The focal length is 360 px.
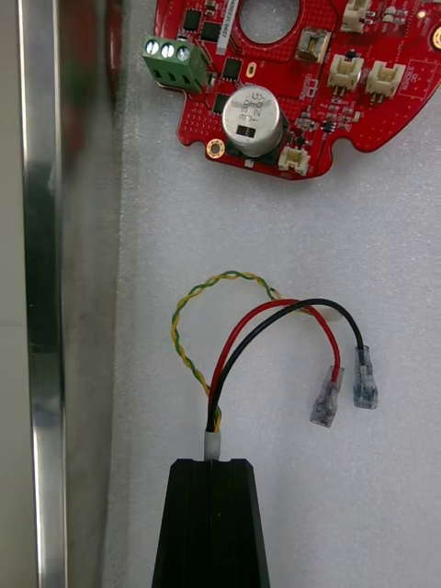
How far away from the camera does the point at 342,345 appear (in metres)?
0.129

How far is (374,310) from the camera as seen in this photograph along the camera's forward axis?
12.6 centimetres

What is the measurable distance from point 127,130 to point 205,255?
0.166 feet

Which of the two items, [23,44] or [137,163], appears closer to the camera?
[23,44]

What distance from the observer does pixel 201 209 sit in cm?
12.5

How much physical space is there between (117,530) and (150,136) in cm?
15.5

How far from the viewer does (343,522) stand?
0.140 metres

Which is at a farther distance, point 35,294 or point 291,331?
point 291,331

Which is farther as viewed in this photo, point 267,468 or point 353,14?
point 267,468

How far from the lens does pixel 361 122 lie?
10.5 centimetres

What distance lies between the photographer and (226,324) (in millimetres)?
132

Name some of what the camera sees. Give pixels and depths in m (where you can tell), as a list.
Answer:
- cable (279, 303)
- metal tray (42, 276): 0.108 m
- circuit board (295, 82): 0.108 m

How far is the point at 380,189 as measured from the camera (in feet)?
0.391

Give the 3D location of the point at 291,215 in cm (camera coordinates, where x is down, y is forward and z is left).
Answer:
(-2.7, 12.3, -2.7)

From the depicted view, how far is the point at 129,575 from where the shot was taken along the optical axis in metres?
0.150

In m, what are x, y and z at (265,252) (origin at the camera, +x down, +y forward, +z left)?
(-0.014, 0.126, -0.018)

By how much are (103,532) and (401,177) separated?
6.89 inches

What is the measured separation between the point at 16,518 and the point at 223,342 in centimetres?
12.8
